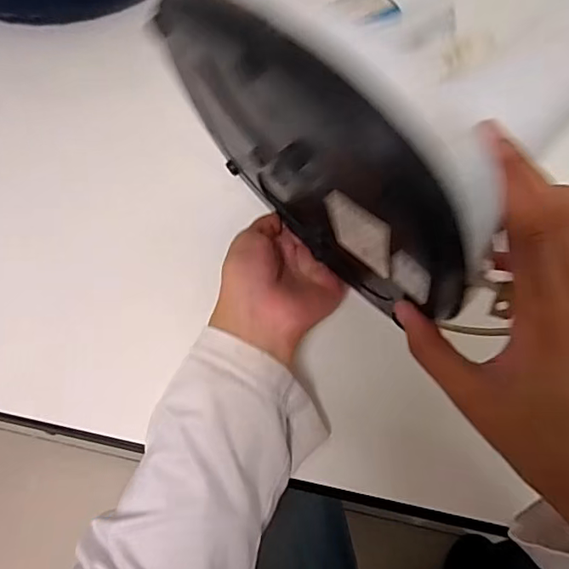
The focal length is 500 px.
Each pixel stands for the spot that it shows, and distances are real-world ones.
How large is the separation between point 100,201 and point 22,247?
10.4cm

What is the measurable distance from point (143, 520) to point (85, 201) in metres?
0.407

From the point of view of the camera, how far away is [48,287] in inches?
22.10

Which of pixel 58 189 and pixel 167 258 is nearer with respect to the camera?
pixel 58 189

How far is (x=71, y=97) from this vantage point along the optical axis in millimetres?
507

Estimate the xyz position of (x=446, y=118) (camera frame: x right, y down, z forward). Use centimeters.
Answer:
(5.5, -5.8, 18.2)

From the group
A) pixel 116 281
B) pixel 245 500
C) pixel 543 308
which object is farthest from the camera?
pixel 116 281

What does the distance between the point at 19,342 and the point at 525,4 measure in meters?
0.703

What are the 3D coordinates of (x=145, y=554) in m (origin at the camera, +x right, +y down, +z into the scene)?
(-0.072, 0.138, 0.255)

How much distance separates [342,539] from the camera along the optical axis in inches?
21.27

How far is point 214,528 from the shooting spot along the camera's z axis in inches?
10.46

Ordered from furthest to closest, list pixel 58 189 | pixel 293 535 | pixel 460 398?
pixel 58 189
pixel 293 535
pixel 460 398

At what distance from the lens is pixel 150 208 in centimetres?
59.5

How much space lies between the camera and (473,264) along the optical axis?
8.29 inches

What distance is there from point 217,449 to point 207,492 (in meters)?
0.022

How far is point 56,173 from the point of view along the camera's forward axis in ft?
1.741

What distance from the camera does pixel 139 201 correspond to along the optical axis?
591mm

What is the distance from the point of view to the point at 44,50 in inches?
19.47

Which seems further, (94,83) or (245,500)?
(94,83)

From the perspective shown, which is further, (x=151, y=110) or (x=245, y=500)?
(x=151, y=110)

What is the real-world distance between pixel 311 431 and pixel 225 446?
0.065 metres

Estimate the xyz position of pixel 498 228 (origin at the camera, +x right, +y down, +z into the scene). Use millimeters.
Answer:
(84, -23, 212)

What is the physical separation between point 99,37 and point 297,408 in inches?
17.75
